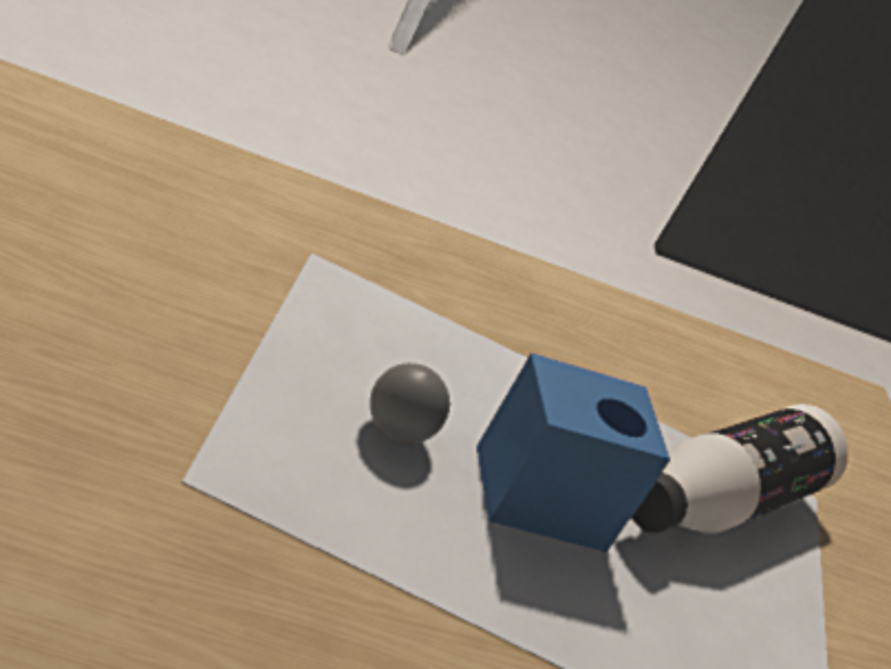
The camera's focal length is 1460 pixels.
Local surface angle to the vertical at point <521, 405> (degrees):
0°
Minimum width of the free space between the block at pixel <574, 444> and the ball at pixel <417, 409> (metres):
0.028 m
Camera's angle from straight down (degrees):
58°
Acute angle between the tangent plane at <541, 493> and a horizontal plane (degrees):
90°
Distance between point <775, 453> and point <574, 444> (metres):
0.153 m
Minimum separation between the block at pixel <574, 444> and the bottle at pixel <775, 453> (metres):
0.006 m
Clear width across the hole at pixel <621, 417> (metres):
0.029 m
